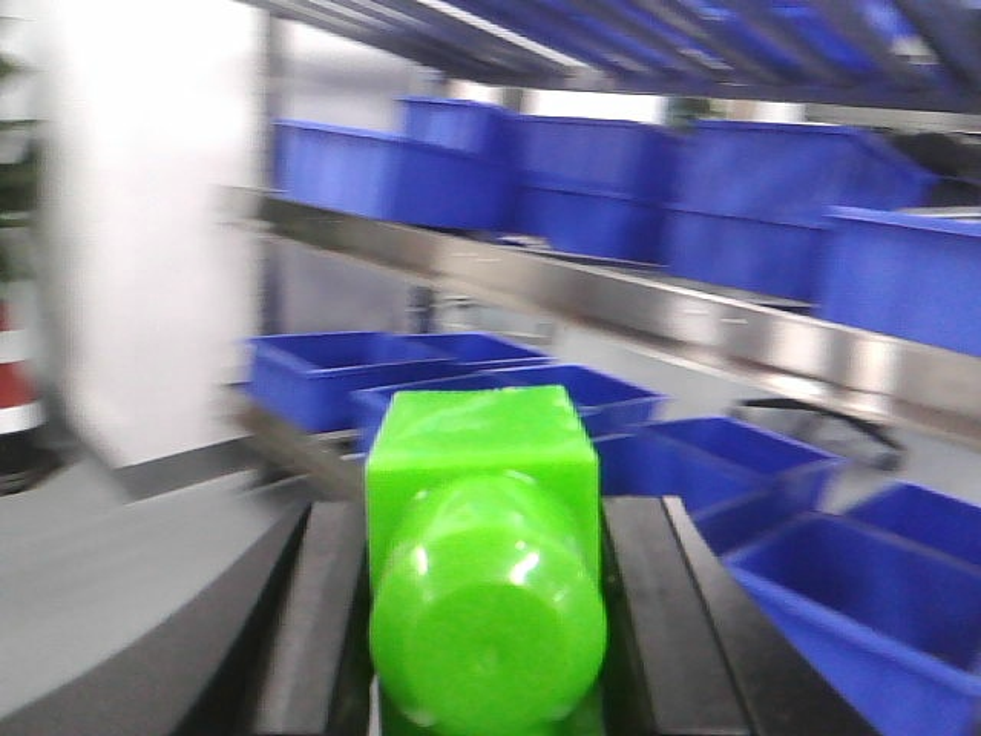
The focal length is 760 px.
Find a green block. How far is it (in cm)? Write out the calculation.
Pixel: (483, 508)
Opposite edges: (369, 565), (600, 559)
Span in pixels = sqrt((600 - 369)**2 + (565 - 559)**2) = 231 px
Actual span ~ 3.0 cm
Distance = focal length * actual span / span in pixels = 760 * 3.0 / 231 = 9.9 cm
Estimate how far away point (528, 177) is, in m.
1.888
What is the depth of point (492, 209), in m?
1.857
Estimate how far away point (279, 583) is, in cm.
9.7
